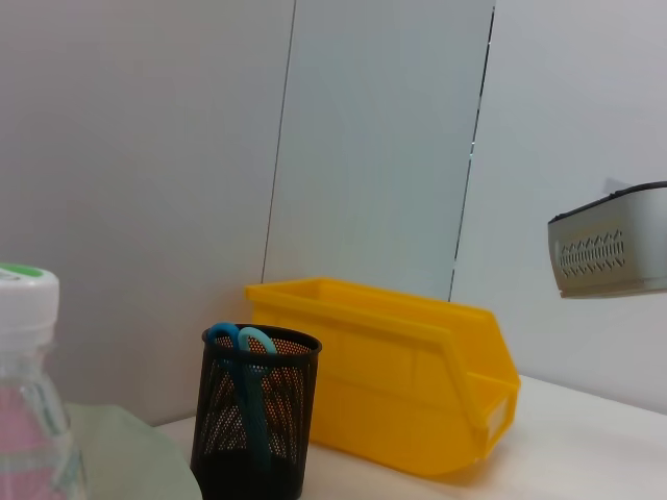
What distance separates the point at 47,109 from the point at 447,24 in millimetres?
553

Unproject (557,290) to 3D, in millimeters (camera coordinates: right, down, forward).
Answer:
(308, 50, 853)

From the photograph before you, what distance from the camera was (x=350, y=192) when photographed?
2.311ft

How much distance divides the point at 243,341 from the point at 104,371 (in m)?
0.141

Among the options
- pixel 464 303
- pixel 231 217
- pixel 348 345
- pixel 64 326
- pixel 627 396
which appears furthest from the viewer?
pixel 464 303

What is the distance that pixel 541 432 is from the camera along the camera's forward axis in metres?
0.637

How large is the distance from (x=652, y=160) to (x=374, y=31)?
0.382 metres

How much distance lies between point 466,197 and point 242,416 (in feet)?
1.983

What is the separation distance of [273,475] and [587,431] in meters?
0.391

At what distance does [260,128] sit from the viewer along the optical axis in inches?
22.68

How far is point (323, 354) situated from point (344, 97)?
291mm

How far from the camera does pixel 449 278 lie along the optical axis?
0.933 meters

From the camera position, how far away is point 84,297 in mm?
462

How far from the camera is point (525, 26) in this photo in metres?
0.875

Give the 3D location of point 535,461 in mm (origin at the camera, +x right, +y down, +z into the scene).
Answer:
(182, 183, 558)

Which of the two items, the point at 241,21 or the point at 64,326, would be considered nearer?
the point at 64,326

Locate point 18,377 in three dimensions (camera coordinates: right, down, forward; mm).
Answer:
(-77, 31, 160)

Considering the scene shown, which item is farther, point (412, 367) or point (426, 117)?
point (426, 117)

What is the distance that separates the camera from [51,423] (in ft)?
0.543

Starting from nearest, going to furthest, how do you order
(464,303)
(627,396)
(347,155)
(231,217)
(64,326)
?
(64,326), (231,217), (347,155), (627,396), (464,303)

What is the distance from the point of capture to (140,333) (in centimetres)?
50.5

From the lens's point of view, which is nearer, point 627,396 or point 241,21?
point 241,21

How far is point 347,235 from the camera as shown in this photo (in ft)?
2.337
